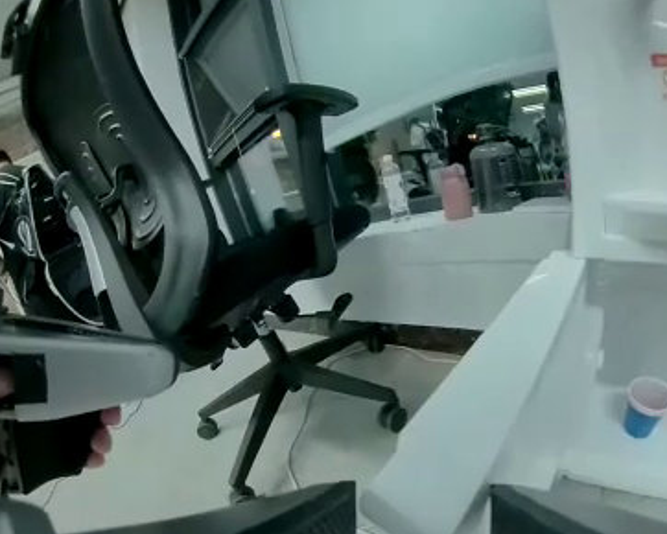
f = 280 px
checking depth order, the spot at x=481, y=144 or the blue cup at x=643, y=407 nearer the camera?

blue cup at x=643, y=407

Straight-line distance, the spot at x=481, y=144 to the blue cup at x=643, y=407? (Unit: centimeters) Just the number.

67.9

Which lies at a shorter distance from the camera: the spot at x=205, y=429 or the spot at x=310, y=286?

spot at x=205, y=429

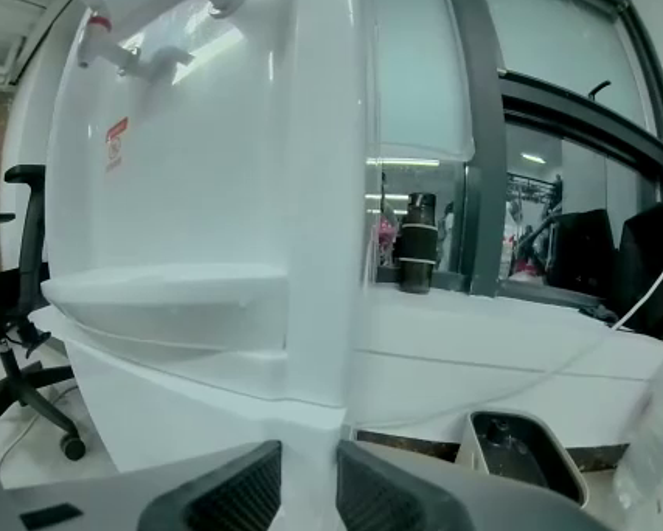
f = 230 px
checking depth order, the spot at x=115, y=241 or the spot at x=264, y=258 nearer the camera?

spot at x=264, y=258

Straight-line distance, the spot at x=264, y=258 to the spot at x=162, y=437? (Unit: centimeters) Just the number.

13.0

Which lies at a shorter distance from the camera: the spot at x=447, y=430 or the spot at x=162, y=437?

spot at x=162, y=437

